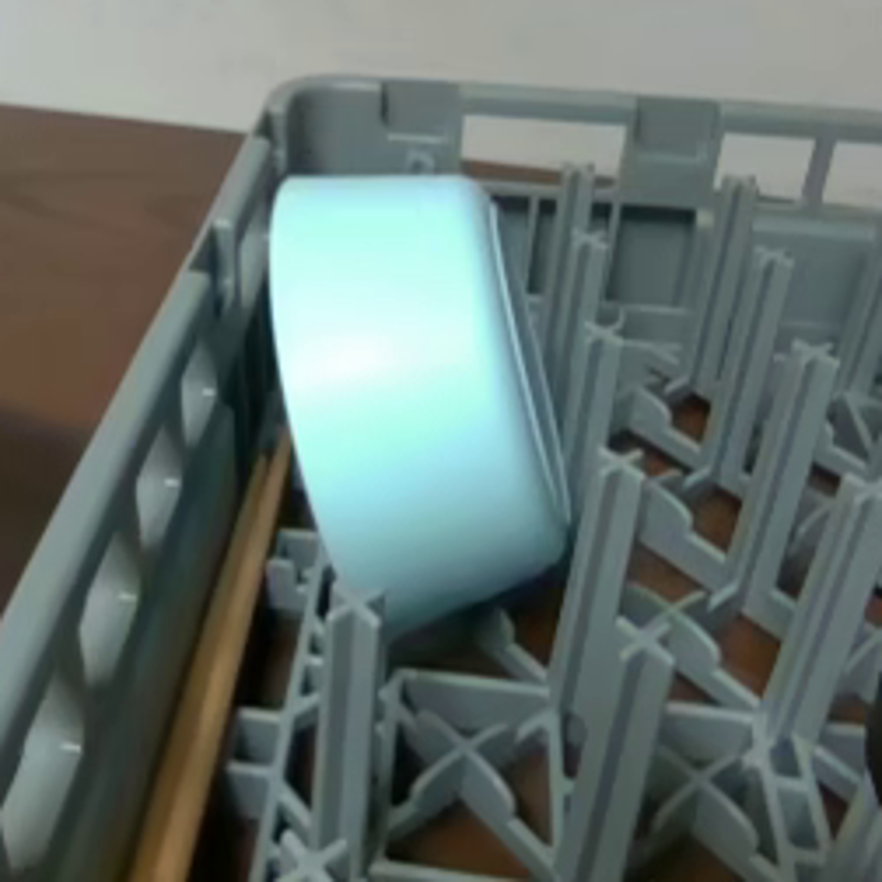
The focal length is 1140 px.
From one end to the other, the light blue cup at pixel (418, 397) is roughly 101 millimeters.
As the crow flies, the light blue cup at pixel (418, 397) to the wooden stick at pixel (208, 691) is 92 millimeters.
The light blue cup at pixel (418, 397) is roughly 58 millimeters across.
